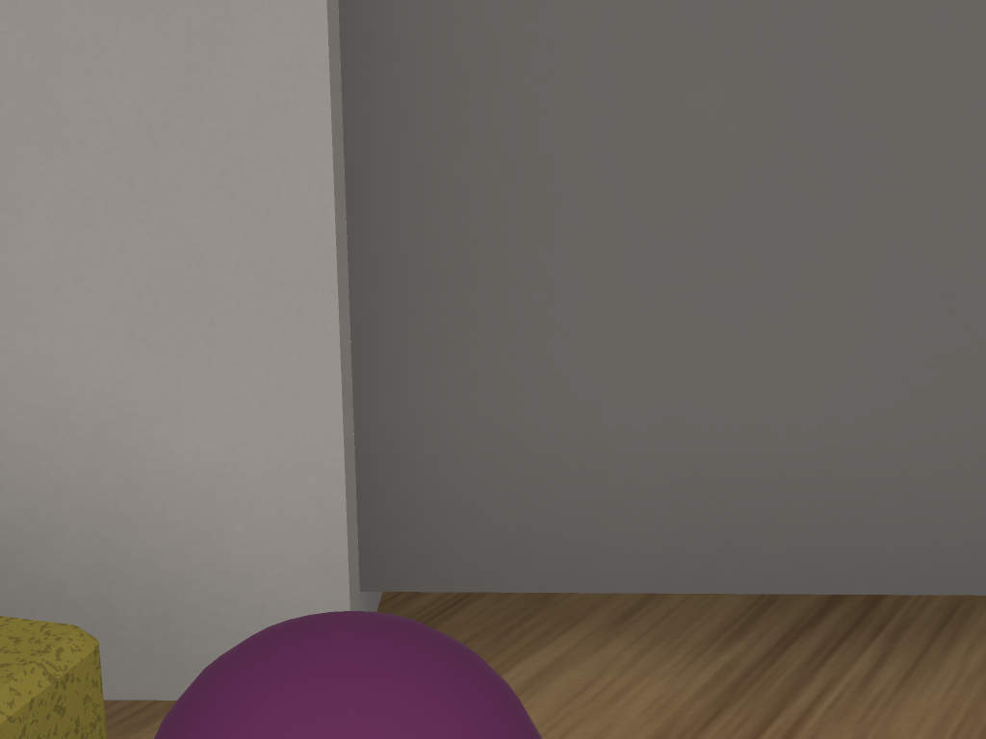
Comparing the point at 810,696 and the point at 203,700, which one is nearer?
the point at 203,700

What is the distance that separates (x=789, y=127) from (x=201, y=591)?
104 millimetres

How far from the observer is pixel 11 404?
0.19 meters

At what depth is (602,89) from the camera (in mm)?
189

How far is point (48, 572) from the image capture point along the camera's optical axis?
7.57 inches

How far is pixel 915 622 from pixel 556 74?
0.342 ft

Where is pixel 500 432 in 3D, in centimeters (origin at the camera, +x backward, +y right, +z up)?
(-20.2, 0.1, -0.9)

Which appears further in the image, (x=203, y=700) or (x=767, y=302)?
(x=767, y=302)

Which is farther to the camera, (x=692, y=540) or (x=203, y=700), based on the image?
(x=692, y=540)

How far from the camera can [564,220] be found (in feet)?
0.64

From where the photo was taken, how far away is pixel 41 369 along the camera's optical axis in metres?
0.18

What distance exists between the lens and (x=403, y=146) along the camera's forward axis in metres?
0.19

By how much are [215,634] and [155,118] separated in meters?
0.07

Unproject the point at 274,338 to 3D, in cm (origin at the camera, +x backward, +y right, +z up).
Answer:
(-18.3, -2.9, 0.4)

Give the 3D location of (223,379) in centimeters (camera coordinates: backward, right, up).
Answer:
(-18.4, -3.6, -0.1)

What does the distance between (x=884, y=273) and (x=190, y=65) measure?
0.324 ft

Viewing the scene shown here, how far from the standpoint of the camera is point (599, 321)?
197 millimetres

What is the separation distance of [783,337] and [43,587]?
0.11 metres

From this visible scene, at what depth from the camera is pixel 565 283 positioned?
19.6 cm

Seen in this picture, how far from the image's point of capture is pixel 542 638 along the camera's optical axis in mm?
215

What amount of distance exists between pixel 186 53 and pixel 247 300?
32 mm
